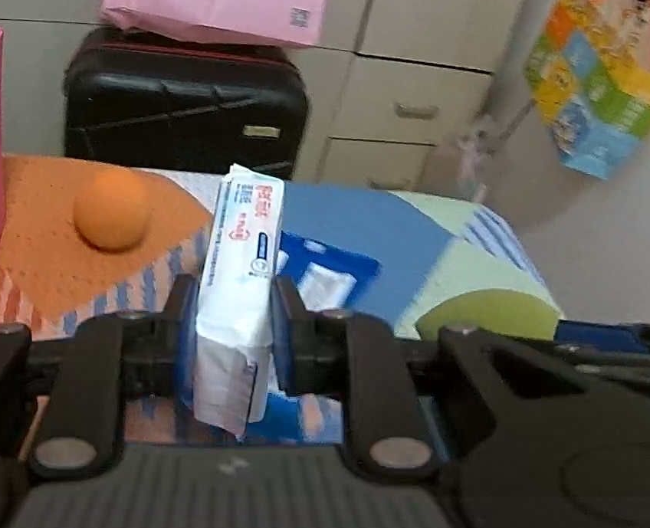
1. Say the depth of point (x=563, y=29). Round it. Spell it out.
eighty-five centimetres
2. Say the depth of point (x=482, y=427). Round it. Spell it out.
eight centimetres
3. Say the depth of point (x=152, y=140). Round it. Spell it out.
seventy-seven centimetres
